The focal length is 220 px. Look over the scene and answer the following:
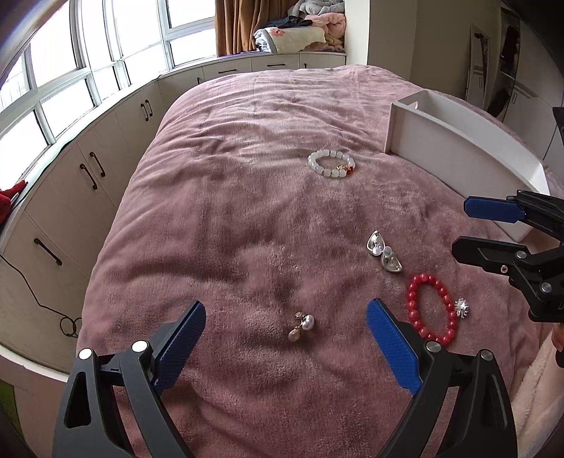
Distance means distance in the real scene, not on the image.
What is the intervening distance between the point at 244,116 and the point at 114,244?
330 mm

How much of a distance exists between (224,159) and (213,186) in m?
0.053

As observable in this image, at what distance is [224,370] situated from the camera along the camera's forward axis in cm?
14.0

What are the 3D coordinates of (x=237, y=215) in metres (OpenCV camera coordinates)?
(-0.050, -0.030, 0.228)

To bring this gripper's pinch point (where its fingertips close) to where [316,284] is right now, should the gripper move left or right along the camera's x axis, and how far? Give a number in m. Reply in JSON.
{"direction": "right", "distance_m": 0.028}

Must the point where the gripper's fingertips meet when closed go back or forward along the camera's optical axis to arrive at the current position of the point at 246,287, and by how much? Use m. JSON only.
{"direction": "forward", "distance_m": 0.056}

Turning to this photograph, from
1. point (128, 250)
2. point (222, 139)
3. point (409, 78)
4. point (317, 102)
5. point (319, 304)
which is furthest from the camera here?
point (409, 78)

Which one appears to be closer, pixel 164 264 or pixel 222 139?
pixel 164 264

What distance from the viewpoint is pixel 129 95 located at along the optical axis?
2.450 feet

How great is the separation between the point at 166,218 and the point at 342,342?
22.6 centimetres

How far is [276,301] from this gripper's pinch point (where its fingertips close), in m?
0.050

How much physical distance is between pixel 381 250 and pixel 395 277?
0.031 m

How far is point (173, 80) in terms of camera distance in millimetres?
1100

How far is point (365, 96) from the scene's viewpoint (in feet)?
1.471

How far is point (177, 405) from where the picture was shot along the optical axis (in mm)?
122

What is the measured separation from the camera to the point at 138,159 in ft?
3.058

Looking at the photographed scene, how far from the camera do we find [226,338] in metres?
0.155

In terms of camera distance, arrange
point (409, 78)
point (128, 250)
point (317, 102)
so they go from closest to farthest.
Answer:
point (128, 250), point (317, 102), point (409, 78)

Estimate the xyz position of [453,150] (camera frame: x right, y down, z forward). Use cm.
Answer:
(24.0, -13.1, 21.5)

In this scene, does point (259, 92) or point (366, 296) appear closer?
point (366, 296)

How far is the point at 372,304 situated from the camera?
10.6 centimetres

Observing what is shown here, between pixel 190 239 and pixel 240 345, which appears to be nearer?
pixel 240 345

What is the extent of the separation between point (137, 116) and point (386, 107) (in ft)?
4.104

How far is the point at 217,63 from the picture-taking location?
3.588ft

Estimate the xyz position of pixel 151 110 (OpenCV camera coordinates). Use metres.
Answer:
(-0.877, -0.875, 1.025)

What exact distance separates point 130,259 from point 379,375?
10.43 inches

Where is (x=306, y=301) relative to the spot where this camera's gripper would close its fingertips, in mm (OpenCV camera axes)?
(19, 15, 48)
